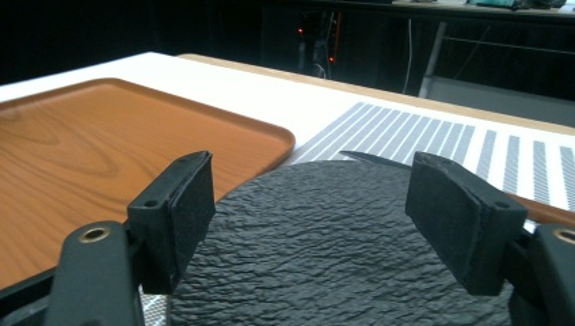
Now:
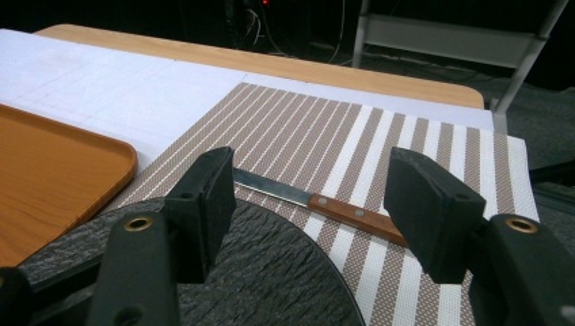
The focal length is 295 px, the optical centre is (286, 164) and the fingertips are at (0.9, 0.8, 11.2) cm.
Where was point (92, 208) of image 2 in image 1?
[266, 167]
